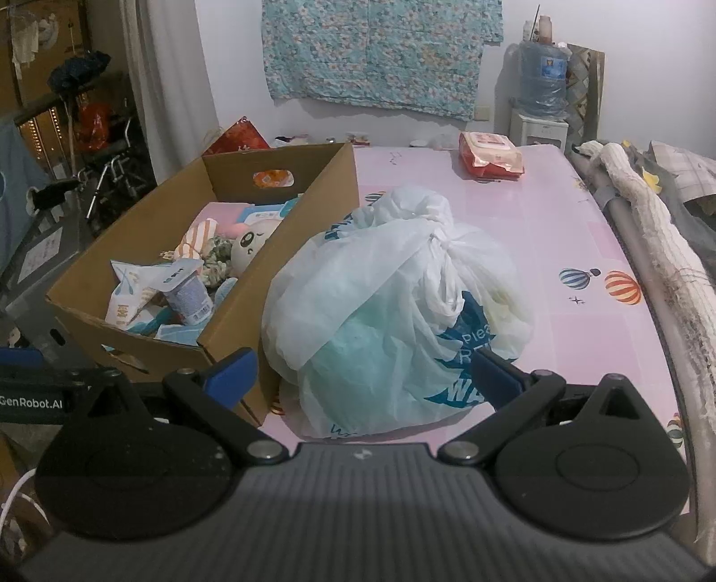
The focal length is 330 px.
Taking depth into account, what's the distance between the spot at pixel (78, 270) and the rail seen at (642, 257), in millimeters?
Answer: 766 mm
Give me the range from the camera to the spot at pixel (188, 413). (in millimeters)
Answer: 68 mm
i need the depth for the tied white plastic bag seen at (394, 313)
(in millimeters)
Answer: 222 mm
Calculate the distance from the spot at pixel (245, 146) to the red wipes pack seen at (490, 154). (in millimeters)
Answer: 1286 mm
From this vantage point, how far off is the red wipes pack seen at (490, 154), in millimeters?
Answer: 565 mm
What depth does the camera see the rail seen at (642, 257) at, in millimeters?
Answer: 348 mm
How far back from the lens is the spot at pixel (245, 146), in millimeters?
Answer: 1481 mm
